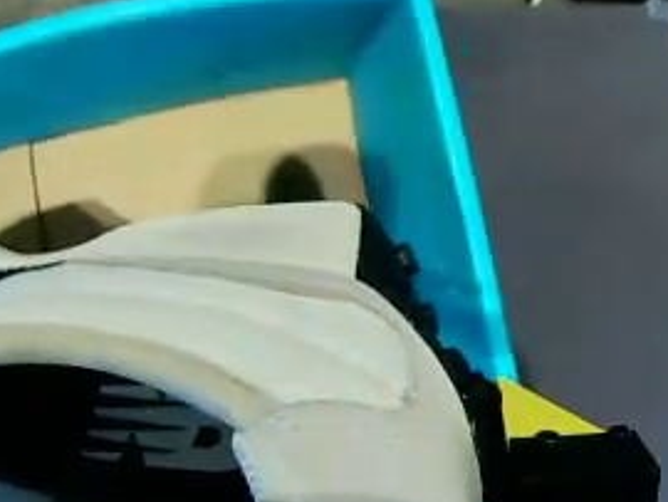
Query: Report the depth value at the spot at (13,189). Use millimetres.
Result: 288 millimeters
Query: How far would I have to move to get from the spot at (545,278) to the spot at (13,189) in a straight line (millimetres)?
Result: 369 millimeters
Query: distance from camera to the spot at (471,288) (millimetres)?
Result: 200 millimeters
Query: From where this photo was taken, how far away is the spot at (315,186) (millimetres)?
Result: 318 millimeters
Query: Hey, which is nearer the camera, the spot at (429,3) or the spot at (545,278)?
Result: the spot at (429,3)
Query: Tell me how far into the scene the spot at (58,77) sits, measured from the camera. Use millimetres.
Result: 203 millimeters
